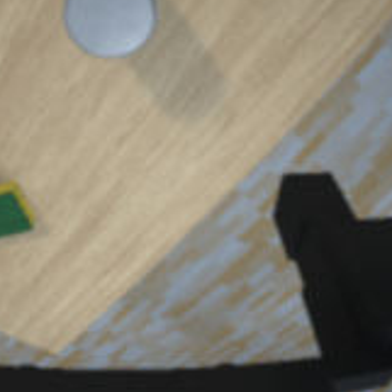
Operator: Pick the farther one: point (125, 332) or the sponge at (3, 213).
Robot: point (125, 332)
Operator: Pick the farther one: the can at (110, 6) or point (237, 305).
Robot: point (237, 305)
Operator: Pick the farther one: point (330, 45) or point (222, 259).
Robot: point (222, 259)
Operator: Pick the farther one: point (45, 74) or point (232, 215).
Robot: point (232, 215)
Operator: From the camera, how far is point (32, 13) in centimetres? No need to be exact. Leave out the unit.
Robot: 42
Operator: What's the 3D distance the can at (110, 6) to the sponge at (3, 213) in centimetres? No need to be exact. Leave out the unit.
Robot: 32
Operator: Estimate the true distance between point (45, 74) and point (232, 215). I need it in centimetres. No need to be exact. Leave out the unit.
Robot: 123
